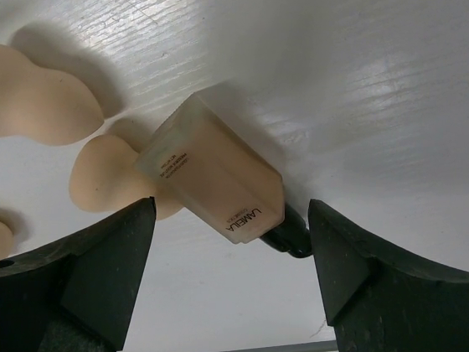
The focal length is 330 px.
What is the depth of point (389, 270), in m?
0.070
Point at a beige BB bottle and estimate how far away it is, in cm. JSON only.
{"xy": [195, 156], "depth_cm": 13.8}
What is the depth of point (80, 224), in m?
0.217
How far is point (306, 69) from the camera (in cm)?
14.3
